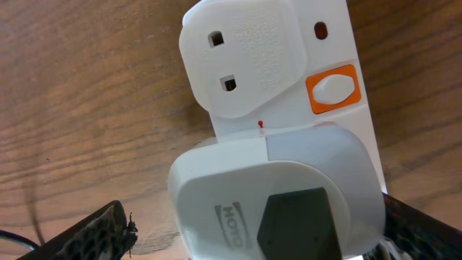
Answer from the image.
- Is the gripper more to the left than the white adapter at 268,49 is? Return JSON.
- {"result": true}
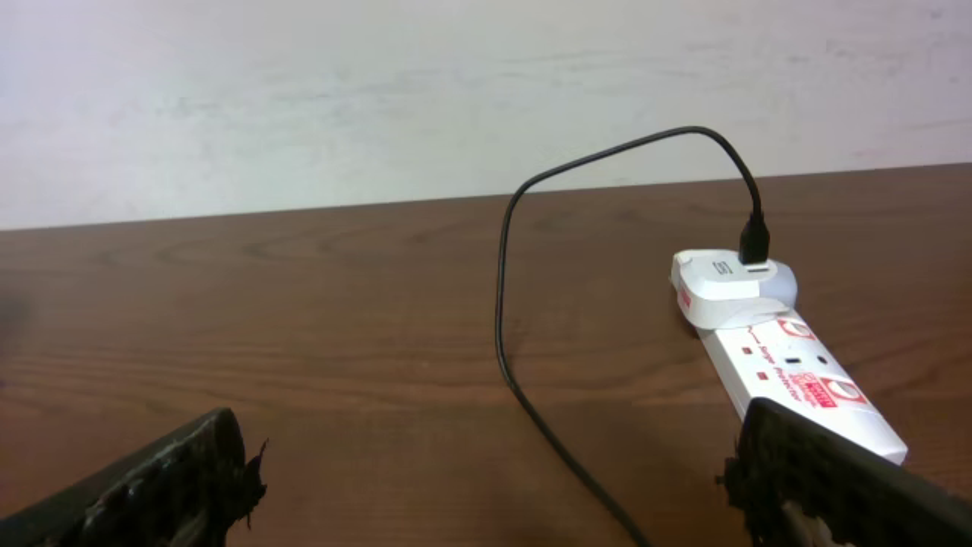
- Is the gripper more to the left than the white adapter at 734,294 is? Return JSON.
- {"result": true}
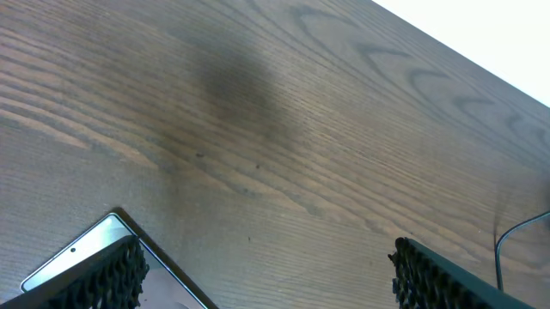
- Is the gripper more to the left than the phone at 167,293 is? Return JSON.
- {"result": false}
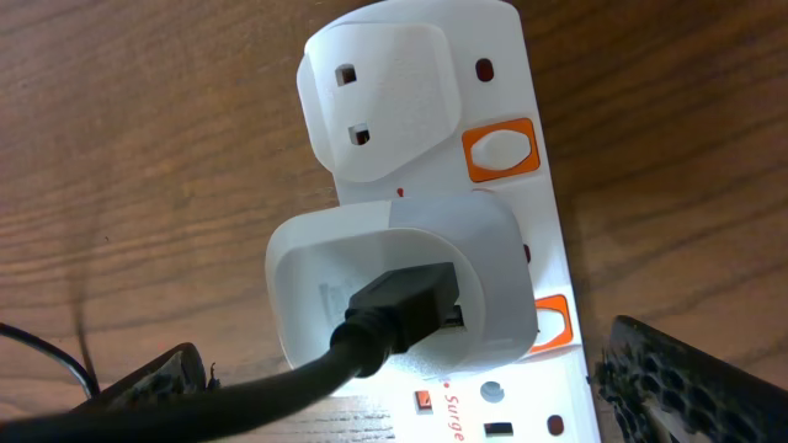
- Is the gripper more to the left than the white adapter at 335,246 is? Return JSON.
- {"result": false}
